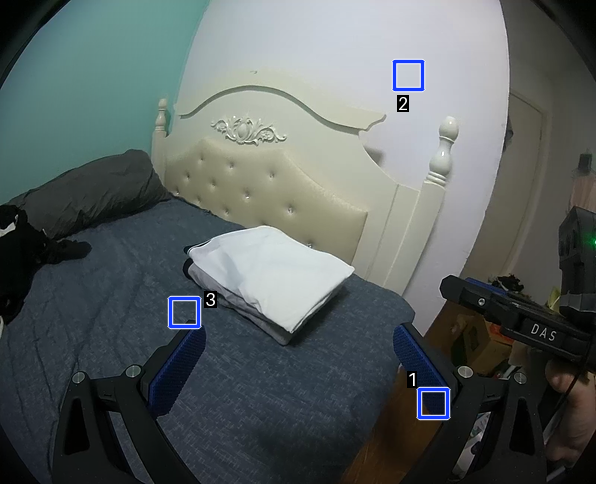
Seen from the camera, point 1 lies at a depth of 6 cm.
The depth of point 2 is 52 cm.
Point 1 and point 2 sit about 85 cm from each other.
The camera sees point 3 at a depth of 49 cm.
